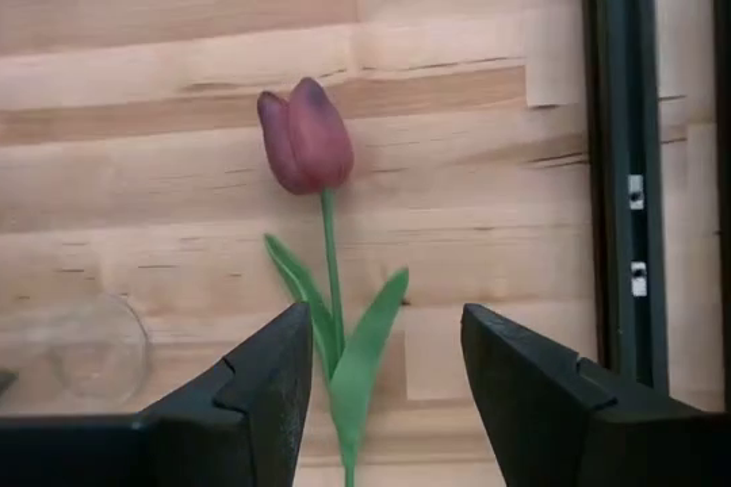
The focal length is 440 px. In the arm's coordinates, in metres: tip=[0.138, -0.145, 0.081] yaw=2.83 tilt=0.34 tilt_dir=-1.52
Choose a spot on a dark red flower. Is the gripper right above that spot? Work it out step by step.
Dark red flower: at (306, 135)
Spot straight below the gripper: (399, 285)
Gap right in the image ≈ -0.038 m
Gap up in the image ≈ 0.059 m
Image right, in the arm's axes = (cos(yaw), sin(yaw)) = (cos(2.83), sin(2.83)) = (-0.952, 0.307)
Image up, in the arm's axes = (-sin(yaw), cos(yaw)) = (-0.307, -0.952)
Move = gap right · image right + gap up · image up = -0.038 · (-0.952, 0.307) + 0.059 · (-0.307, -0.952) = (0.018, -0.068) m
New position = tip + move = (0.138, -0.145) + (0.018, -0.068) = (0.156, -0.213) m
Length of the move = √(0.018² + (-0.068)²) = 0.070 m
Lined up (within 0.02 m)? 0.070 ≥ 0.02, so no
